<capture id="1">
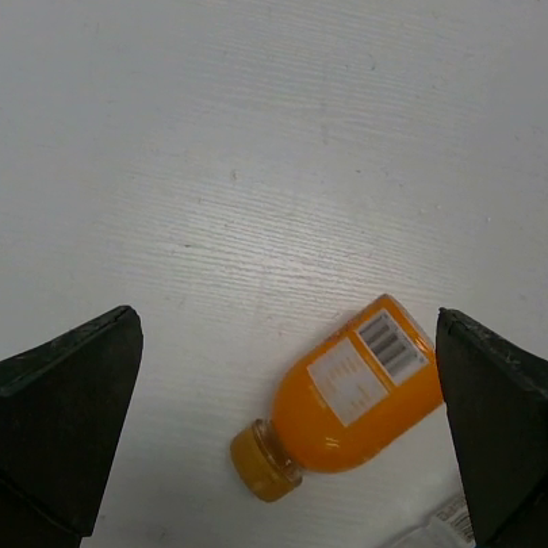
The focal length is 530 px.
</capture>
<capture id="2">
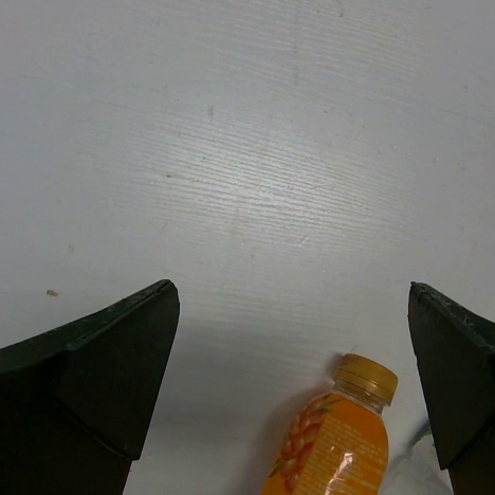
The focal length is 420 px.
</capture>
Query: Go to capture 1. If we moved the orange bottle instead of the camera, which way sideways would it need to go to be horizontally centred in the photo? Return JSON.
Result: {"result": "left"}
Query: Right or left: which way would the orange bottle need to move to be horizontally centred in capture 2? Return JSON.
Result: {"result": "left"}
